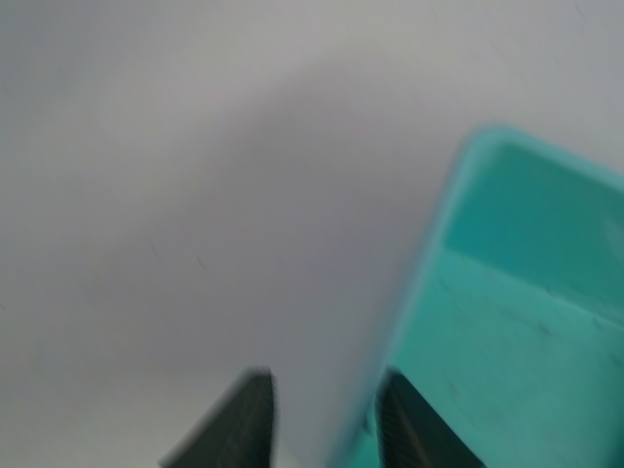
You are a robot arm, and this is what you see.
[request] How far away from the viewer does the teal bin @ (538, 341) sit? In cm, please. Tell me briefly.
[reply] Estimated at 14.1 cm.
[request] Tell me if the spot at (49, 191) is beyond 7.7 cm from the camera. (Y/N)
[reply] Y
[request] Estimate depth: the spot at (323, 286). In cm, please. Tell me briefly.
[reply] That's 14.9 cm.
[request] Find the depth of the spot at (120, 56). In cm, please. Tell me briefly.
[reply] Looks like 16.7 cm.
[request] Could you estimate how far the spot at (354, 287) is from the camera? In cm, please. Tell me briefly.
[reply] Around 14.8 cm.
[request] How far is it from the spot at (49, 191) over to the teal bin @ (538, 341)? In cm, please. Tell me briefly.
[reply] I get 18.2 cm.
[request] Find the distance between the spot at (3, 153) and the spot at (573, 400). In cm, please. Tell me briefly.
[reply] I get 22.1 cm.
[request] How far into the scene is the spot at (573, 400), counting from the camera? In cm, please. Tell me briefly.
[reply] It's roughly 13.8 cm from the lens.
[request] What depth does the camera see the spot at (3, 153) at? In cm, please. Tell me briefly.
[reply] Maybe 16.0 cm.
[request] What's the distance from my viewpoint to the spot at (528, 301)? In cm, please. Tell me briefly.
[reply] Estimated at 14.4 cm.
